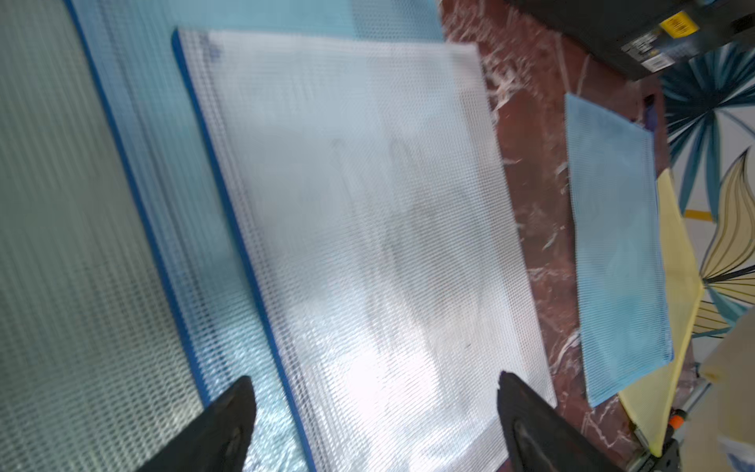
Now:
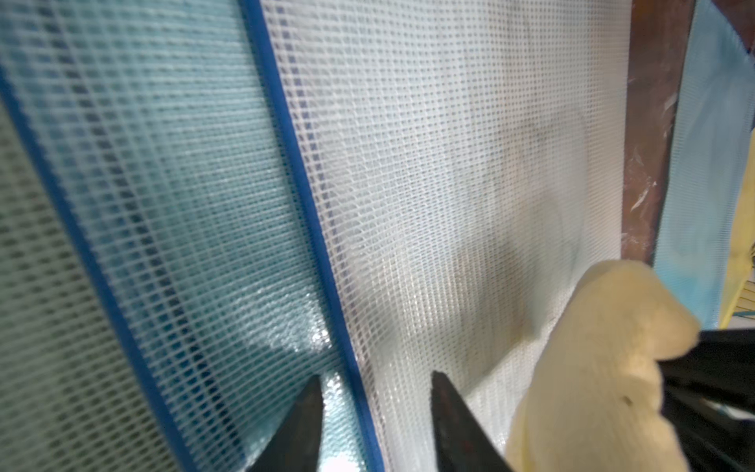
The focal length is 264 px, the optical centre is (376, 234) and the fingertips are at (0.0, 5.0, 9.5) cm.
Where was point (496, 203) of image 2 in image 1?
[396, 262]
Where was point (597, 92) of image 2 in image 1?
[477, 176]
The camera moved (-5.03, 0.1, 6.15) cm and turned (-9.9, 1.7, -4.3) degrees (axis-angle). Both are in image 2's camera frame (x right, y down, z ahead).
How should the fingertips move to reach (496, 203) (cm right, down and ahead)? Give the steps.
Same point in image 1: (396, 262)
Lens distortion: small
Without the rotation = (396, 262) rotated by (9.9, -1.7, 4.3) degrees = (388, 217)
Shift in x = 388 - 496 = -108 px
Pixels from centre = 388 - 376 = 12 px
Depth = (focal length * move right - pixels from centre * move ahead) / shift = (264 * (-5.03) - 12 * 6.15) / (-108) = (-1327.92 - 73.8) / (-108) = -1401.72 / (-108) = 13.0 cm
Right of the camera = (x - centre x) * depth / focal length = (496 - 376) * 13.0 / 264 = 5.9 cm
Down from the camera = (y - centre y) * depth / focal length = (203 - 234) * 13.0 / 264 = -1.5 cm
Offset = (right, down, depth) - fingertips = (5.9, -1.5, 13.0) - (0.0, 5.0, 9.5) = (5.9, -6.5, 3.5) cm
Between the fingers? no
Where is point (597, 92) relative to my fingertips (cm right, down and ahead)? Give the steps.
Same point in image 1: (477, 176)
Lens distortion: small
Without the rotation = (477, 176) rotated by (9.9, -1.7, 4.3) degrees = (479, 135)
Shift in x = 479 - 597 = -118 px
Pixels from centre = 479 - 376 = 103 px
Depth = (focal length * move right - pixels from centre * move ahead) / shift = (264 * (-5.03) - 103 * 6.15) / (-118) = (-1327.92 - 633.45) / (-118) = -1961.37 / (-118) = 16.6 cm
Right of the camera ~ 13.9 cm
Down from the camera ~ -8.4 cm
Offset = (right, down, depth) - fingertips = (13.9, -8.4, 16.6) - (0.0, 5.0, 9.5) = (13.9, -13.4, 7.1) cm
Between the fingers? no
